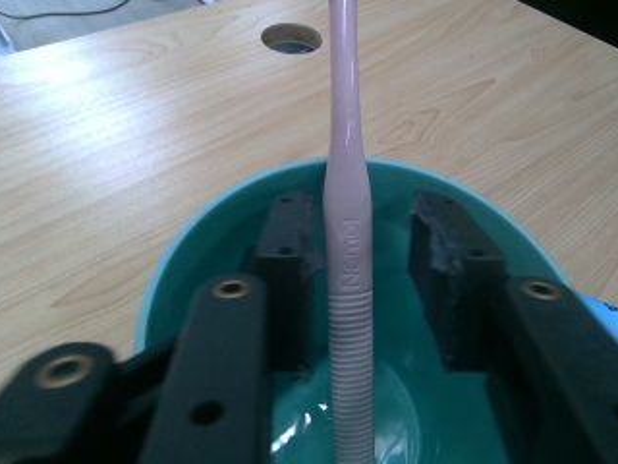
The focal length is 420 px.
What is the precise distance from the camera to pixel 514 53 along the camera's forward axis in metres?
0.347

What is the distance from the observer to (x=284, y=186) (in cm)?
9.7

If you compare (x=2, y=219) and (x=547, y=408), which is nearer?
(x=547, y=408)

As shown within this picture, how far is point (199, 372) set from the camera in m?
0.056

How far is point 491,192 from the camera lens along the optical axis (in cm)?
24.3

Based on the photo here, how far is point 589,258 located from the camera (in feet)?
0.711

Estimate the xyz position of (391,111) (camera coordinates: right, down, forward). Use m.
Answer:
(0.057, -0.083, 0.286)

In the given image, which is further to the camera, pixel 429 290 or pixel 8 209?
pixel 8 209

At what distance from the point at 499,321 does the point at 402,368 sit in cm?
9.8

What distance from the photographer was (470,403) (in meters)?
0.130

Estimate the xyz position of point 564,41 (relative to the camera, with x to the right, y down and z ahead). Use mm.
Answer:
(234, -174, 366)

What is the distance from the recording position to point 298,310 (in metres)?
0.076

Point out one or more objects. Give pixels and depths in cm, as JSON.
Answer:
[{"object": "toothbrush handle", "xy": [348, 240], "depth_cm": 9.5}]

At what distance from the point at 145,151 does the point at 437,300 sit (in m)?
0.213

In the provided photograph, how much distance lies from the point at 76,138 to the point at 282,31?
0.612 feet

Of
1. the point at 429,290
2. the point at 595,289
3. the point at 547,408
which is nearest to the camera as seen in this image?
the point at 547,408

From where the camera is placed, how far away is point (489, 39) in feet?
1.173

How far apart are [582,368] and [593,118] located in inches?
12.45
